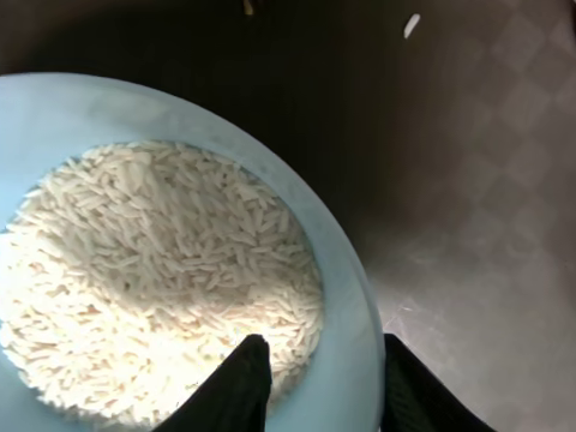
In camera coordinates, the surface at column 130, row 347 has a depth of 11.5 centimeters.
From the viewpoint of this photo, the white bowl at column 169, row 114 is 9.1 centimeters away.
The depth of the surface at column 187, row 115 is 9.0 centimeters.
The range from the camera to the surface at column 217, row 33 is 11.0 centimeters.
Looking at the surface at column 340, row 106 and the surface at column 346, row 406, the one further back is the surface at column 340, row 106.
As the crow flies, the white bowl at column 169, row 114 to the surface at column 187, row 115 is 0.5 centimeters.
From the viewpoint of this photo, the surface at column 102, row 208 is 10.9 centimeters away.
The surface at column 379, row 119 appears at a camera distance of 11.2 centimeters.
